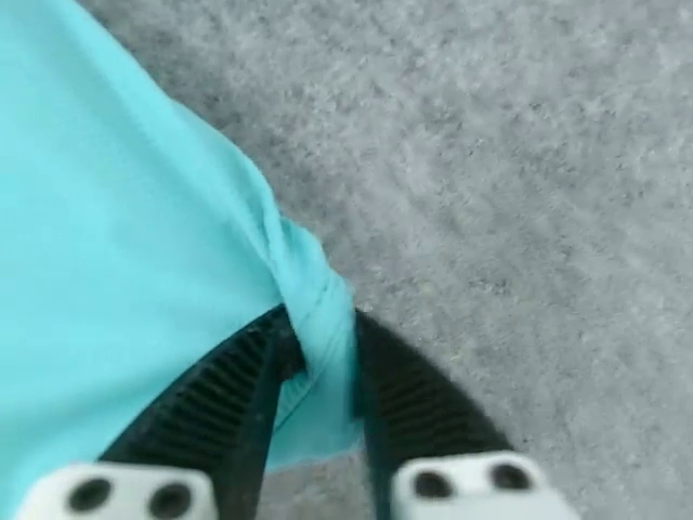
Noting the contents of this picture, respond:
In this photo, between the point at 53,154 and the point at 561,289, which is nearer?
the point at 53,154

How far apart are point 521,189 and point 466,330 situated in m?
0.052

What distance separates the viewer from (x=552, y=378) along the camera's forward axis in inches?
7.55

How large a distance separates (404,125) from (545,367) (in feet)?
0.362

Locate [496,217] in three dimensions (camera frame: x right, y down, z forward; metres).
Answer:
(0.051, -0.012, 0.162)

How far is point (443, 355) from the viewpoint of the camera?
174 millimetres

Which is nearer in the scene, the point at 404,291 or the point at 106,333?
the point at 106,333

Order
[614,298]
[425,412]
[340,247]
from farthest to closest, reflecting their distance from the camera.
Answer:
[614,298], [340,247], [425,412]

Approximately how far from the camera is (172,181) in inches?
4.77

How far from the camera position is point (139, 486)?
0.073 meters

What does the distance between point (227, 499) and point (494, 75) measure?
131 mm

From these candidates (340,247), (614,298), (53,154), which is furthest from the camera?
(614,298)

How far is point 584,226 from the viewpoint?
6.81 inches

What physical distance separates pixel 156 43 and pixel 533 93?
10.9 centimetres

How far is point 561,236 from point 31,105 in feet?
0.528

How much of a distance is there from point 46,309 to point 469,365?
0.135 m

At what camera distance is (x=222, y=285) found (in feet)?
0.427

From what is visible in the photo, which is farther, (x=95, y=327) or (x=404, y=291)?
(x=404, y=291)

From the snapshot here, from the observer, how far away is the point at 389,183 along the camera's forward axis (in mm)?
149

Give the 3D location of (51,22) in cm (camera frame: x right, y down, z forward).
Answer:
(-6.4, -5.1, 10.9)

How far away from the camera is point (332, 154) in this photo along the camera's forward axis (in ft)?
0.465

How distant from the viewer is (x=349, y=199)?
0.483 feet

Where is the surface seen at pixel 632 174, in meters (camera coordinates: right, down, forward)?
(0.102, -0.027, 0.172)
